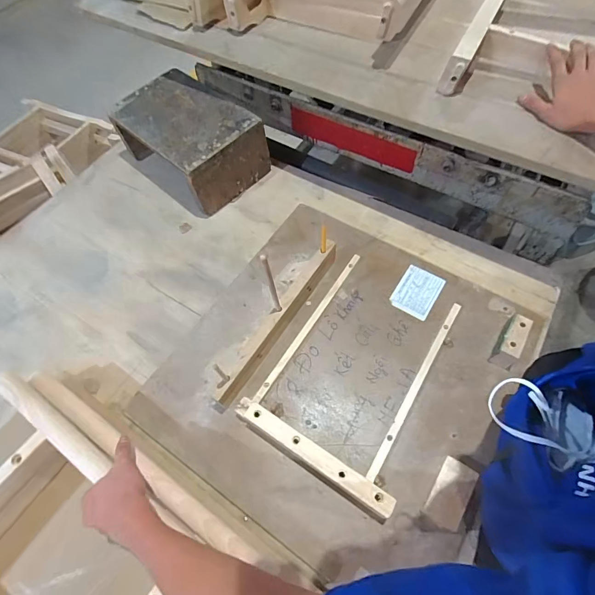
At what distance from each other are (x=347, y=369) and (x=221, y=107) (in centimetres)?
63.4

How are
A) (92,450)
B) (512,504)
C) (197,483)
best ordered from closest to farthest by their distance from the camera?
(512,504) → (92,450) → (197,483)

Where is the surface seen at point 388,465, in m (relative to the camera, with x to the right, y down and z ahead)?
(0.143, 0.264, 0.580)

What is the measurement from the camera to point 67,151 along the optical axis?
1.551 metres

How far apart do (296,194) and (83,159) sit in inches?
48.73

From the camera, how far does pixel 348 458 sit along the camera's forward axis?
1.886ft

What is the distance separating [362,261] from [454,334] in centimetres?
22.8

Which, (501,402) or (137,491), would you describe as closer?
(137,491)

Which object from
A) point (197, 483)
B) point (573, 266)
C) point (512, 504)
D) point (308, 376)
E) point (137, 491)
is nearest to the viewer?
point (512, 504)

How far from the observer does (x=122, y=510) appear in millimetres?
405

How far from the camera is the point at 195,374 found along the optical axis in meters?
0.663

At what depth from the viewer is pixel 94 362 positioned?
0.697 m

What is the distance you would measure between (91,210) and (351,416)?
76.7 centimetres

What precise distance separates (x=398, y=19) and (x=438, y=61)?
0.406 feet

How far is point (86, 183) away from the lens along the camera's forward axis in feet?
3.058

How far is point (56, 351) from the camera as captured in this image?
71.1cm

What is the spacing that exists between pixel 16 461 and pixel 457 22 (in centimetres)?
113.5

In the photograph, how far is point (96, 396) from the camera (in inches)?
26.03

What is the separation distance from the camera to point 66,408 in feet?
1.862

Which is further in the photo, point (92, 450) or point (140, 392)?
point (140, 392)

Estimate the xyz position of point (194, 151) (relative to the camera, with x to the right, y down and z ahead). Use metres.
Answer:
(-0.214, -0.303, 0.766)

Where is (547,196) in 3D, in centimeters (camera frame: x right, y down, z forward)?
(50.1, -20.2, 73.5)

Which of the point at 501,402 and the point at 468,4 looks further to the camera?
the point at 468,4
